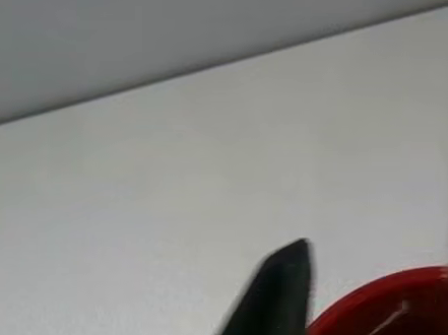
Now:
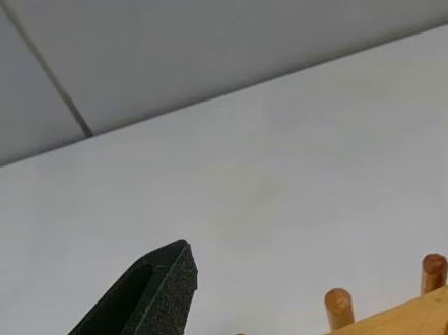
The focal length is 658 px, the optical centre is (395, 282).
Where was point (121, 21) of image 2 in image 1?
out of view
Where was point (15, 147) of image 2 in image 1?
[403, 0]
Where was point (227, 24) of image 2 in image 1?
out of view
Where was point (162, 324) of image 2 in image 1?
on the gripper
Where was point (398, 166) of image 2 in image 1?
out of view
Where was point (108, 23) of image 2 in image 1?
out of view
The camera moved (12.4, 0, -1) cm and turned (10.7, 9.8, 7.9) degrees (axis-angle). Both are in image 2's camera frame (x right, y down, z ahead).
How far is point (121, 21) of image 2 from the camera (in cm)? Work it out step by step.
Same point in image 1: out of view, so can't triangulate
Estimated depth: about 28.4 cm
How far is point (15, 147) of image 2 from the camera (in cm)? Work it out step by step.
Same point in image 1: (403, 0)
Lens distortion: small
Without the rotation = (403, 0) rotated by (-10.7, -9.8, -7.9) degrees = (263, 142)
Parallax in x = 263 - 15 = 248 px
Pixels from centre = 263 - 395 = -132 px
Depth = (focal length * move right - pixels from centre * move ahead) / parallax = (658 * 12.4 - (-132) * (-1)) / 248 = (8159.2 - 132) / 248 = 8027.2 / 248 = 32.4 cm
